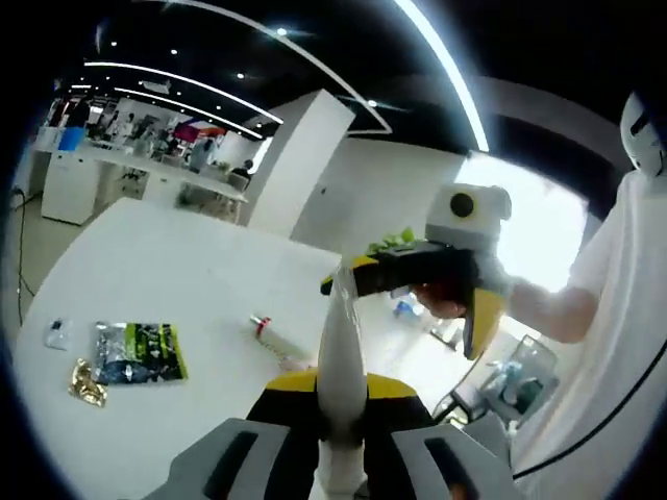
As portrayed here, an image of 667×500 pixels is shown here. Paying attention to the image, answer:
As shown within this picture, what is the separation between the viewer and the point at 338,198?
3.346 metres

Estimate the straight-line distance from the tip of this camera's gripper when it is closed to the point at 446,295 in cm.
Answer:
12.7

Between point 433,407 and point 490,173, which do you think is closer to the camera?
point 433,407

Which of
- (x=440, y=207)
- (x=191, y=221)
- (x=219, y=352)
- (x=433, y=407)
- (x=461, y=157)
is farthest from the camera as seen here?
(x=461, y=157)

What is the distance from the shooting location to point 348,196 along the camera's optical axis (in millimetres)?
3246

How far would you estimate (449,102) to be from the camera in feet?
5.675

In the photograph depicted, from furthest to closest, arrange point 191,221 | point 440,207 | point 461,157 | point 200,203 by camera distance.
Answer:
1. point 200,203
2. point 461,157
3. point 191,221
4. point 440,207

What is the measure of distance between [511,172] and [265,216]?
10.256ft

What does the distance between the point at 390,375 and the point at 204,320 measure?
1.401 ft

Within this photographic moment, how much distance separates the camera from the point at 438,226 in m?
0.185

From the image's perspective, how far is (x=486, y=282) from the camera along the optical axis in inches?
5.09

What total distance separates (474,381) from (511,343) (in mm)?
769

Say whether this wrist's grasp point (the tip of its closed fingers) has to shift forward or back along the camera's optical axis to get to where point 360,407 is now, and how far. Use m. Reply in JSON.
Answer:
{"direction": "back", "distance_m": 0.054}

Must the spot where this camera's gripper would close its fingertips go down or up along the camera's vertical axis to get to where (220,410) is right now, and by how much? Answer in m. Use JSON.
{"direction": "down", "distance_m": 0.130}

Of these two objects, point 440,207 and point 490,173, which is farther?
point 490,173

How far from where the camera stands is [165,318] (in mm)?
289

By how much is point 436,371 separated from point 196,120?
221.65 inches

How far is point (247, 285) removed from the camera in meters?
0.558

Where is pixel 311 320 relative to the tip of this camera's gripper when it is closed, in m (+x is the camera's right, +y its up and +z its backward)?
(-0.084, -0.075, -0.441)

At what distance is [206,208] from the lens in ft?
8.606

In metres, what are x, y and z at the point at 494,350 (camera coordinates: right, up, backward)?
(1.380, -0.718, -1.594)

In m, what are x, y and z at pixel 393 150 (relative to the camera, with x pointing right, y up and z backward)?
(0.744, 1.843, -2.919)

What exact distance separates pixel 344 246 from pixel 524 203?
2489 millimetres

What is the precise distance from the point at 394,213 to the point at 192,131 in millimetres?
4234

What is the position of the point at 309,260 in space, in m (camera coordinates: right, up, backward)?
(-0.175, 0.057, -1.091)

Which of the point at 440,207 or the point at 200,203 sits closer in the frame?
the point at 440,207

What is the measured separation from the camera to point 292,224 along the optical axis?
2928 mm
